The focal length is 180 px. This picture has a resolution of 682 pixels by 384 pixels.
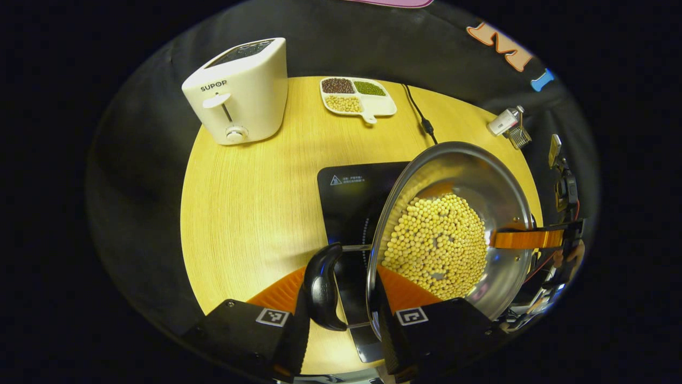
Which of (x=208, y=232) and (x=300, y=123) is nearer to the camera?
(x=208, y=232)

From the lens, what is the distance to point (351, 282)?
182 millimetres

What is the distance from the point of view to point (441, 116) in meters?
0.371

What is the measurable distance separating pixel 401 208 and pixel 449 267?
0.378 ft

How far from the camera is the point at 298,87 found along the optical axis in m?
0.308

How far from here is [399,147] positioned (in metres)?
0.295

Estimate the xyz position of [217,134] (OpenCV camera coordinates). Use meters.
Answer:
(-0.189, -0.101, 0.201)

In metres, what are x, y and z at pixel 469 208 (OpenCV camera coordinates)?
(0.186, 0.027, 0.198)

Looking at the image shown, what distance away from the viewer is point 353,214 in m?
0.212

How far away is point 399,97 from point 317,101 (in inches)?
8.41

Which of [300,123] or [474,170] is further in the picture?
[300,123]

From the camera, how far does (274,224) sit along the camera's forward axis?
0.210 metres

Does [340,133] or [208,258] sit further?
[340,133]

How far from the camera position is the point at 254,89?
0.152 m

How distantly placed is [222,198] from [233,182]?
0.102 ft

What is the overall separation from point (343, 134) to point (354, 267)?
9.23 inches

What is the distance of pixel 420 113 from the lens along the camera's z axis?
13.11 inches

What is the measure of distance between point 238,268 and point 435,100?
2.101ft

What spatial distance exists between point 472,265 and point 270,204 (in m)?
0.303

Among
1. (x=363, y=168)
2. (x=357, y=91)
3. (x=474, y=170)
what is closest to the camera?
(x=474, y=170)

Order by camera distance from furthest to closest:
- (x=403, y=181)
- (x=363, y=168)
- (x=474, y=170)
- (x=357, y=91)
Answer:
1. (x=357, y=91)
2. (x=363, y=168)
3. (x=474, y=170)
4. (x=403, y=181)

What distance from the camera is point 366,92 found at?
12.67 inches

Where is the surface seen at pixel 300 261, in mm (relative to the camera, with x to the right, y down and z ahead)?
(-52, 100, 199)
